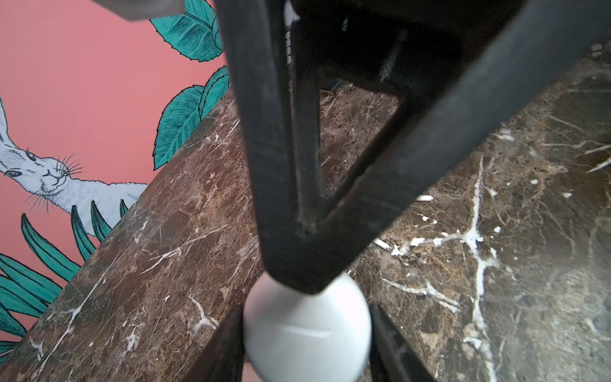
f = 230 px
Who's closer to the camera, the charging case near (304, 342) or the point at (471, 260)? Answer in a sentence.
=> The charging case near (304, 342) is closer to the camera.
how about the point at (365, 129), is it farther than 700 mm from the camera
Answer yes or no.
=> No.
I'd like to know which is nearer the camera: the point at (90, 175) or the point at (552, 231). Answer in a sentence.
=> The point at (552, 231) is nearer the lens.
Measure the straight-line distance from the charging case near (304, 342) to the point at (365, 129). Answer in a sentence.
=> My estimate is 338 mm.
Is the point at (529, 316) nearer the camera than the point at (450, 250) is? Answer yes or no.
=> Yes.
